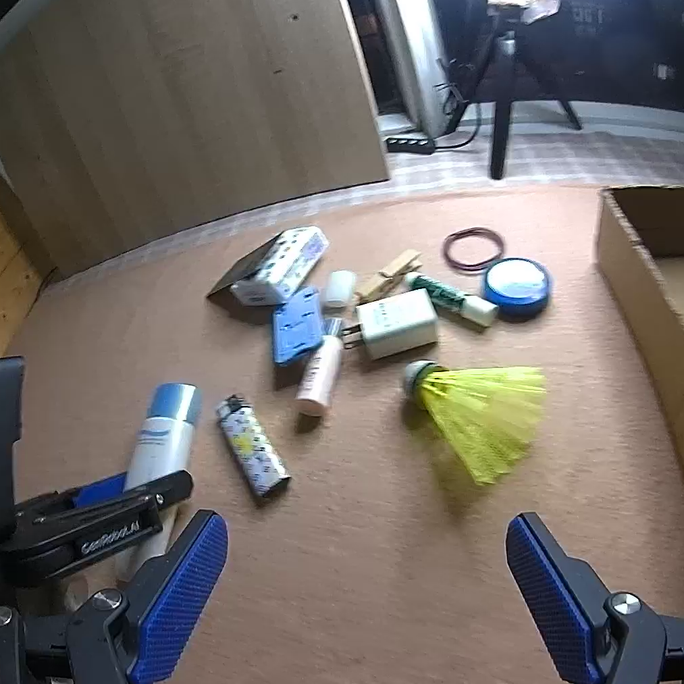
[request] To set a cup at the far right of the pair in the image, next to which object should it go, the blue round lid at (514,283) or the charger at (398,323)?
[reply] the blue round lid
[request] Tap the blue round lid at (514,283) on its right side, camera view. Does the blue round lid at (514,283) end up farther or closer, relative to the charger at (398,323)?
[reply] closer
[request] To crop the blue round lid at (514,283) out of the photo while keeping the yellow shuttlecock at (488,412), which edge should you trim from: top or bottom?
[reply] top
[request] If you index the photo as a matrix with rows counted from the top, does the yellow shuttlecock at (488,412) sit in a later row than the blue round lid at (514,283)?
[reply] yes
